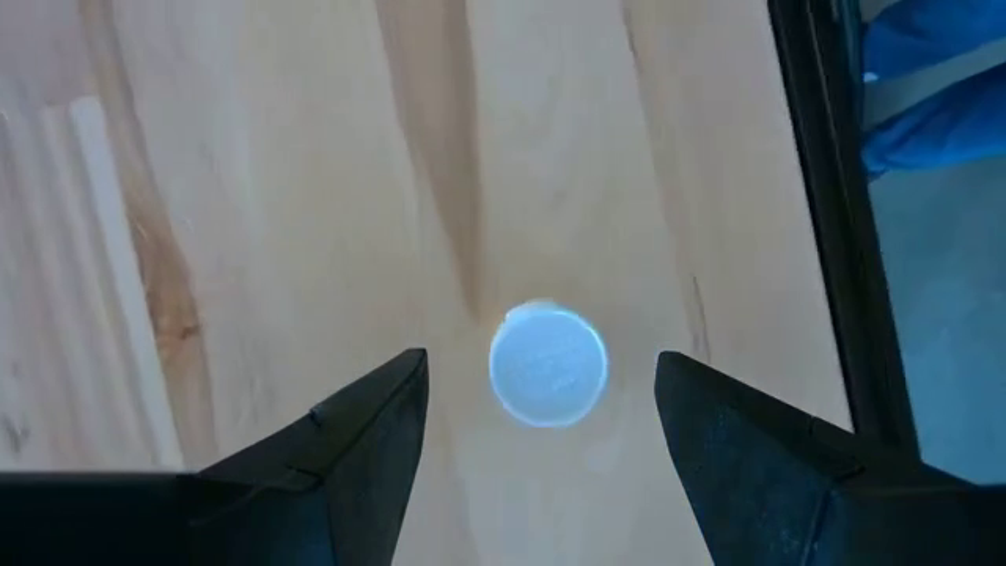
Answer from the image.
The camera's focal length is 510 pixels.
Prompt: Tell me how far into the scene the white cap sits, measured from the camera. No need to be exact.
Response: Maybe 0.11 m.

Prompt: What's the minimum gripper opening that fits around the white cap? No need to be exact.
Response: Just about 0.03 m.

